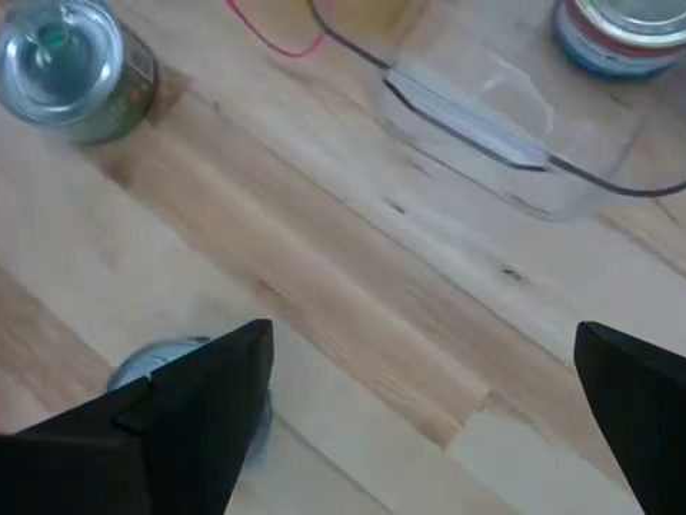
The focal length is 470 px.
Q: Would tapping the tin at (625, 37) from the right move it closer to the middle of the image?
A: Yes.
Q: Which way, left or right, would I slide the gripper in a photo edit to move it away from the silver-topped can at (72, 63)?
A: Right.
